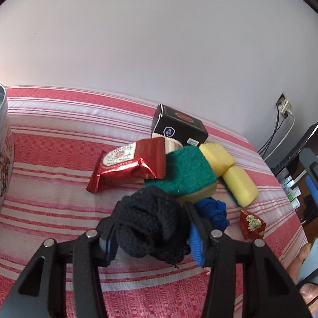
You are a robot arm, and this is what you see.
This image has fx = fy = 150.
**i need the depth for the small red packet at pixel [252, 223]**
About 162 millimeters

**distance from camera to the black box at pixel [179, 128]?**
About 236 millimeters

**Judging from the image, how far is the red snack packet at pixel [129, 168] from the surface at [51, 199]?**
About 82 millimeters

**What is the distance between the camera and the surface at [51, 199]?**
About 109 millimeters

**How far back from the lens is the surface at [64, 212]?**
About 108 millimeters

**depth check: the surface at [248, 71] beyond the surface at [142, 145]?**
Yes

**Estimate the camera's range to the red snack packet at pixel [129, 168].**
About 130 millimeters

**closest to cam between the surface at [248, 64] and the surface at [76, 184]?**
The surface at [76, 184]

